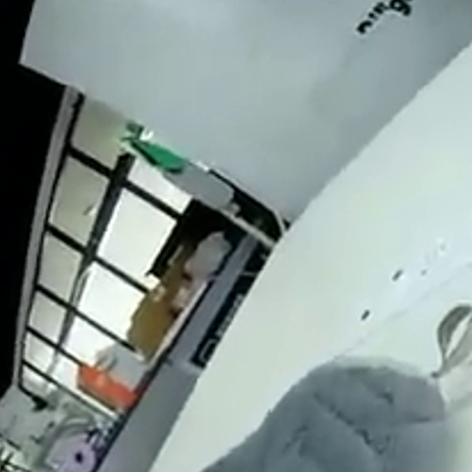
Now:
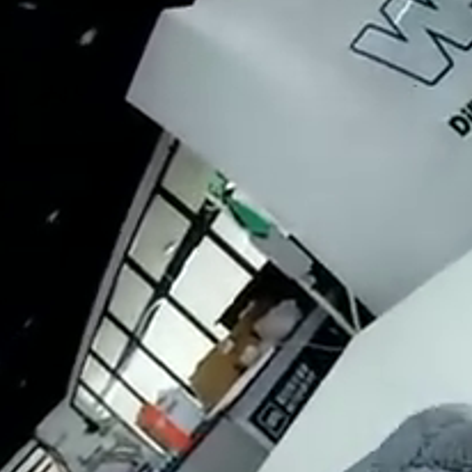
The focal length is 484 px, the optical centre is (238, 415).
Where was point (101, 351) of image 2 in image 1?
[40, 327]
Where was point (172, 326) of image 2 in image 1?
[105, 287]
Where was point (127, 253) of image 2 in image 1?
[47, 222]
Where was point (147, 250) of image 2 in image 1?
[68, 216]
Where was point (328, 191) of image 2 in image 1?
[240, 116]
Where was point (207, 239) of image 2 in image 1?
[126, 191]
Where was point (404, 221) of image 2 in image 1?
[323, 134]
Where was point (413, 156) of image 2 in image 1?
[324, 67]
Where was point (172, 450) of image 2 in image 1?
[118, 407]
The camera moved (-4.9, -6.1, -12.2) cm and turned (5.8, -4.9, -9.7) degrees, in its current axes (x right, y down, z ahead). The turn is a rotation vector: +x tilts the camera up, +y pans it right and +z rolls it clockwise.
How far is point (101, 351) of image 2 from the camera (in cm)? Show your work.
In image 1: (40, 327)
Lens distortion: too large to triangulate
Estimated depth ≈ 575.4 cm
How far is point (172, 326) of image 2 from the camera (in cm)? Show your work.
In image 1: (105, 287)
Lens distortion: too large to triangulate
Estimated depth ≈ 484.2 cm
